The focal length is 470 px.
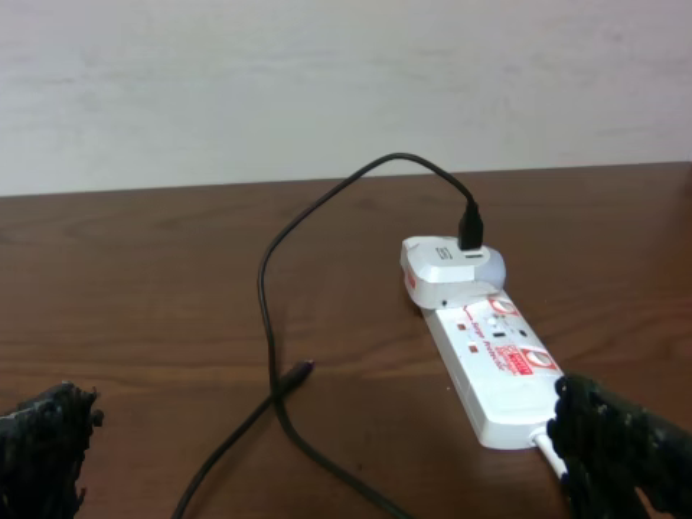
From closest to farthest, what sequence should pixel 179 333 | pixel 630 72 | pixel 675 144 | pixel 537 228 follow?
pixel 179 333
pixel 537 228
pixel 630 72
pixel 675 144

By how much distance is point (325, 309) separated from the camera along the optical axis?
1.278 ft

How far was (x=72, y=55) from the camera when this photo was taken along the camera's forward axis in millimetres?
493

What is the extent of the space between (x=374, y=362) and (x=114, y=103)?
431 millimetres

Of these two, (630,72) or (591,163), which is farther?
(591,163)

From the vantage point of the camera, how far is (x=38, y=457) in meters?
0.07

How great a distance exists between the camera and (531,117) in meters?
0.61

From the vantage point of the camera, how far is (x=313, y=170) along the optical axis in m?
0.61

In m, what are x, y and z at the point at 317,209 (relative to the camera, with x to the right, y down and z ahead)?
(-0.034, -0.058, 0.546)

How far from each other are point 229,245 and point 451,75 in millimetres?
335

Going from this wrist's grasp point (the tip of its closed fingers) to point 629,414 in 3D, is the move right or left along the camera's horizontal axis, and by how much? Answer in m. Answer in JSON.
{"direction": "right", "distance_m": 0.053}

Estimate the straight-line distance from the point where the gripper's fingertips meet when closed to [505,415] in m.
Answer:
0.21

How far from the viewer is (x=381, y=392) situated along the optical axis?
31.4 cm

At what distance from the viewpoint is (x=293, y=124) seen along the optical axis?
1.883 ft

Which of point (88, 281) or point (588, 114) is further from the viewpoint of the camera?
point (588, 114)

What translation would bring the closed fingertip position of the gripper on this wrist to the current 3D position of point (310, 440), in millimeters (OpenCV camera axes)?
(-14, 75, 187)

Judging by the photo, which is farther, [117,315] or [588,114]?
[588,114]

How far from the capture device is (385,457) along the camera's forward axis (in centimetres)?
27.3

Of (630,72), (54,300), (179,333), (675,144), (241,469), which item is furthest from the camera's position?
(675,144)

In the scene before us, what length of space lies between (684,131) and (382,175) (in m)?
0.40

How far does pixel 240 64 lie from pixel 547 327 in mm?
422

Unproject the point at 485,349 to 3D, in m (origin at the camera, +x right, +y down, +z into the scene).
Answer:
(0.090, 0.059, 0.313)

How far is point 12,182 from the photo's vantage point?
554mm

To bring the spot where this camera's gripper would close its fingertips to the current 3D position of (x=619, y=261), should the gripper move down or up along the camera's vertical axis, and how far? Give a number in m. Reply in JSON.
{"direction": "up", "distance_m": 0.033}

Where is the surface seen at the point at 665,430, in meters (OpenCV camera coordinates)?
(0.048, 0.026, 0.074)

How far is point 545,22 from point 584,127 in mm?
148

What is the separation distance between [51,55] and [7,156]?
14.1cm
